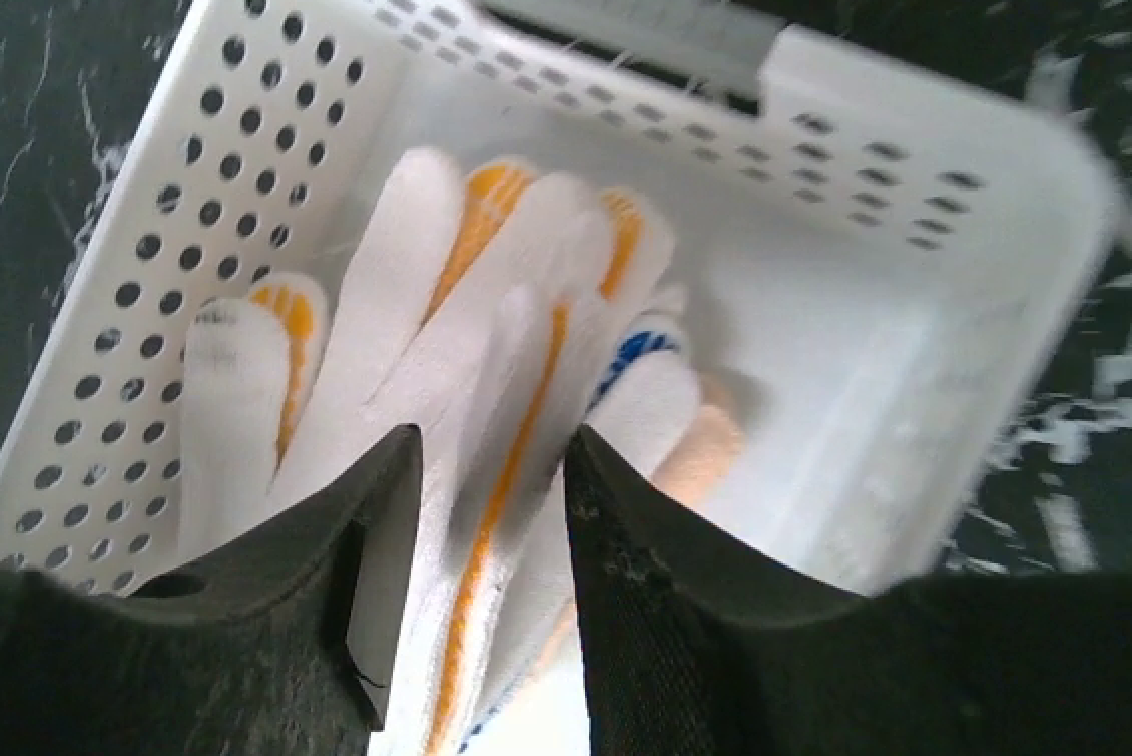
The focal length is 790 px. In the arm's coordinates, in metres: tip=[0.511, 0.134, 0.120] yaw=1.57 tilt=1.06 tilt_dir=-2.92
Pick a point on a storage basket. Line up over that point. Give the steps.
Storage basket: pixel (606, 11)
Going straight down, the gripper lands at: (522, 444)
Offset right in the image ≈ 0.022 m
Offset up in the image ≈ 0.087 m
Image right, in the arm's axes = (cos(yaw), sin(yaw)) = (cos(1.57), sin(1.57)) = (0.001, 1.000)
Image up, in the arm's axes = (-sin(yaw), cos(yaw)) = (-1.000, 0.001)
Move = offset right × image right + offset up × image up = 0.022 × (0.001, 1.000) + 0.087 × (-1.000, 0.001) = (-0.087, 0.022) m
Target = tip + move = (0.511, 0.134) + (-0.087, 0.022) = (0.424, 0.156) m
Distance to move = √((-0.087)² + 0.022²) = 0.090 m
Lined up to begin with (within 0.02 m)? 0.090 ≥ 0.02, so no
